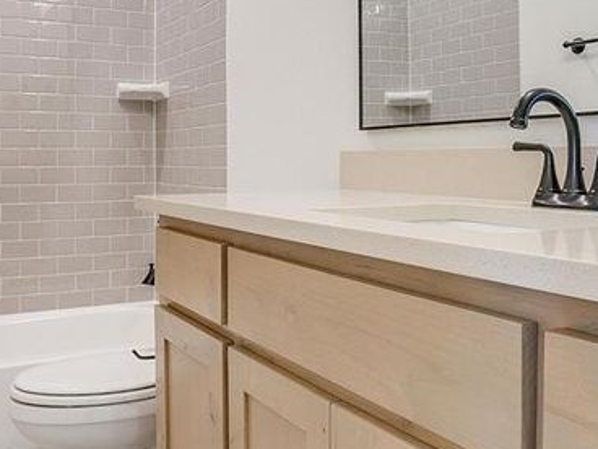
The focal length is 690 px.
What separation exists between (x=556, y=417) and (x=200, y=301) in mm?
827

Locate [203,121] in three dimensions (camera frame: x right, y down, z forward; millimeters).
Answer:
(-379, -412, 2685)

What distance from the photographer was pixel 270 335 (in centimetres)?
111

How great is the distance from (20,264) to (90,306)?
357mm

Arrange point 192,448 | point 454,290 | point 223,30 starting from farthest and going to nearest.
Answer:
1. point 223,30
2. point 192,448
3. point 454,290

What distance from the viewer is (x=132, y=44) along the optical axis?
308 centimetres

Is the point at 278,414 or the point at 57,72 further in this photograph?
the point at 57,72

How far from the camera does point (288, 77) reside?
2087mm

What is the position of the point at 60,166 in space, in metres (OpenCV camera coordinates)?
(-1.05, -0.26, 2.98)

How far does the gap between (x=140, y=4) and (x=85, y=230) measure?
106cm

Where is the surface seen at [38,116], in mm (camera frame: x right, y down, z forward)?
(-1130, -471, 2917)

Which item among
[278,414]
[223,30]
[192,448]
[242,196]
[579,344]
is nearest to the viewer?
[579,344]

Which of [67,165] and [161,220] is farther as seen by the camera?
[67,165]

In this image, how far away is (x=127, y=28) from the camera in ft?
10.0

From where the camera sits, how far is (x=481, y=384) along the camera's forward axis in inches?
28.6

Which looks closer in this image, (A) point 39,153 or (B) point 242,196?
(B) point 242,196

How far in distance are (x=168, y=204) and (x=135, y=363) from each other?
788 mm

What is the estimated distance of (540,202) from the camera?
47.9 inches

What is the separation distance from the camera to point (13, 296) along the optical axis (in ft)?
9.60

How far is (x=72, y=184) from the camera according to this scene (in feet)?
9.87

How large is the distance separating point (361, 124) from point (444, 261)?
1.14 metres

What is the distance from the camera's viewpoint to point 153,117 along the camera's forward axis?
10.3 ft

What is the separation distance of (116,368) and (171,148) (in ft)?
4.03
